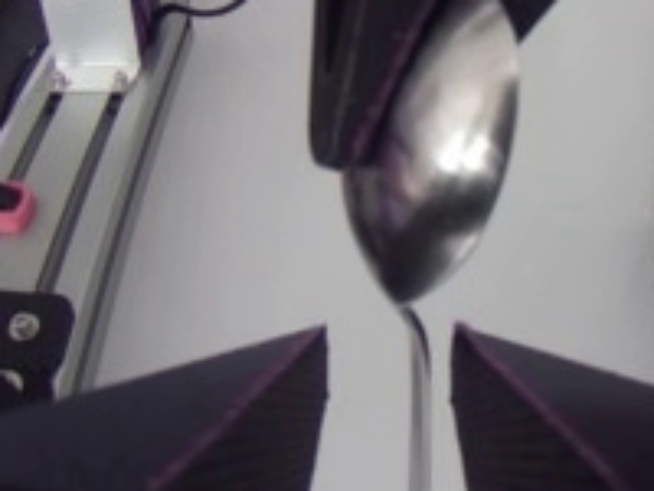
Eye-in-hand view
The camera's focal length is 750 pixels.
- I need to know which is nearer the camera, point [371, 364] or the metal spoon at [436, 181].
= metal spoon at [436, 181]
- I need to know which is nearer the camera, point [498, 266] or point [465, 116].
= point [465, 116]
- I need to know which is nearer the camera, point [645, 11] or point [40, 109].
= point [40, 109]
